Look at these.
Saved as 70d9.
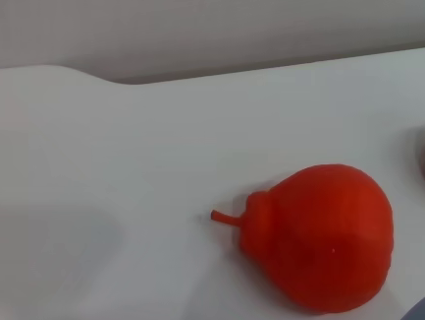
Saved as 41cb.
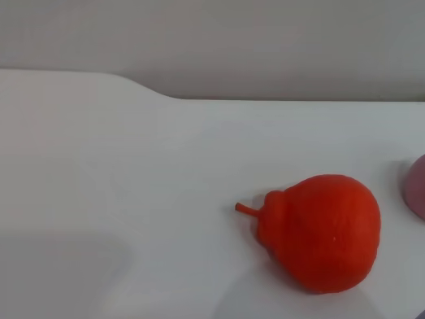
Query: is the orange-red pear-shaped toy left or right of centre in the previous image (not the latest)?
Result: right
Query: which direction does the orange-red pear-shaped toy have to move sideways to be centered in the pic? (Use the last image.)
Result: left
